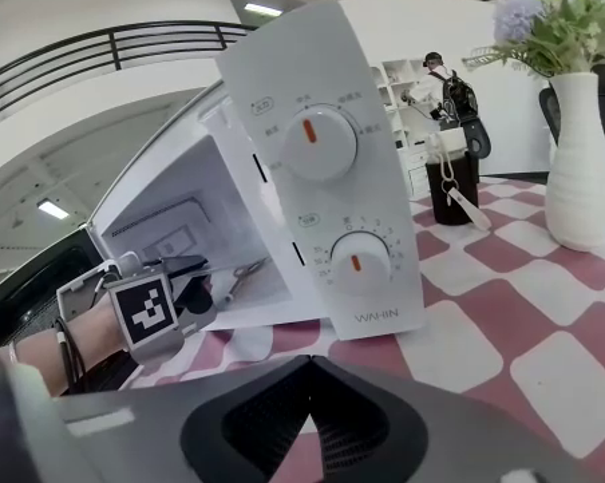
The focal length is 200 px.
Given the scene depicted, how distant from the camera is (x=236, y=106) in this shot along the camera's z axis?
109mm

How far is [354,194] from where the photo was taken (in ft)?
0.383

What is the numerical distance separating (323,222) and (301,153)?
1.82 inches

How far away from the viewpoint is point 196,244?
0.459 m

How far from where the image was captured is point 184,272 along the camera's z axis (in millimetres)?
248

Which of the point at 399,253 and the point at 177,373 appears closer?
the point at 399,253

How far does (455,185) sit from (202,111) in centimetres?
33.3

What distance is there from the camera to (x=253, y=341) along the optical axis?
0.240 m

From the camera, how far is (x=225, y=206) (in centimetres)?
47.7

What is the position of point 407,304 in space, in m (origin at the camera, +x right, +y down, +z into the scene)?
(0.081, 0.047, 0.138)

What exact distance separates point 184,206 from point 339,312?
0.431m

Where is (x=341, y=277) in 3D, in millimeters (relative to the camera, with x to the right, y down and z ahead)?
(25, 22, 123)

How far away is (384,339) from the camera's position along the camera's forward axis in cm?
16.9

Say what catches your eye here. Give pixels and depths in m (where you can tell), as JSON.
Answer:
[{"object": "control panel", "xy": [331, 181]}, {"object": "dark cup", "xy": [451, 187], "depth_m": 0.265}]

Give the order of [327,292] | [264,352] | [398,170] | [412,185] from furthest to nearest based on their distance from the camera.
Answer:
1. [412,185]
2. [264,352]
3. [327,292]
4. [398,170]

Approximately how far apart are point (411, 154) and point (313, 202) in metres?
2.442

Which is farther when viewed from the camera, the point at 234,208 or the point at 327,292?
the point at 234,208

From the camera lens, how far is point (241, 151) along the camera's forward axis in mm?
153
